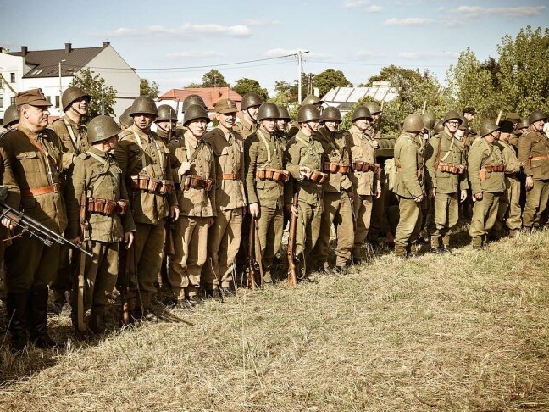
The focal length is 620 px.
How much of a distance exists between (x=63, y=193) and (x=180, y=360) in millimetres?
2005

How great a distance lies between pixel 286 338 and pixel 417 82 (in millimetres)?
32530

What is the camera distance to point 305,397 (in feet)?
15.6

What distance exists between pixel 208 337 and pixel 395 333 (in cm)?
186

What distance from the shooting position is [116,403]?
182 inches

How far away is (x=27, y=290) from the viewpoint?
18.8 feet

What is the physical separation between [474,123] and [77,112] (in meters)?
25.5

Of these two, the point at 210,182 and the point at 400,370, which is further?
the point at 210,182

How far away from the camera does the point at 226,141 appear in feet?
25.2

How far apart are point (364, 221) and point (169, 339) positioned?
4537mm

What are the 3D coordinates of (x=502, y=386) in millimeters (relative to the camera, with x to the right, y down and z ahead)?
(1798, 1426, 4935)

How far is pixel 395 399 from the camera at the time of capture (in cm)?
470

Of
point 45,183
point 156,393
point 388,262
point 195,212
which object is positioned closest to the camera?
point 156,393

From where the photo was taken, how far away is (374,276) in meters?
8.73

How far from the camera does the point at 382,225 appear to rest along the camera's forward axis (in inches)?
434

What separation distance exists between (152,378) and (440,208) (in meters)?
6.53

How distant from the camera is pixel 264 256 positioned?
8362 mm

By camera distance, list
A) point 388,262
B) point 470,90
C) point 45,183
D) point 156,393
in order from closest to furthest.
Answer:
point 156,393 < point 45,183 < point 388,262 < point 470,90

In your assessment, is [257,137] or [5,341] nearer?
[5,341]

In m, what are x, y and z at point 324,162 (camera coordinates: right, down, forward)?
(0.69, -0.61, 8.69)

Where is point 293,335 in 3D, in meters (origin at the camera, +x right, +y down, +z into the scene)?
(0.19, 1.28, 6.14)

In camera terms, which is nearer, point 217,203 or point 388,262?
point 217,203

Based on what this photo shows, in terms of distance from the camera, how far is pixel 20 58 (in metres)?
59.8
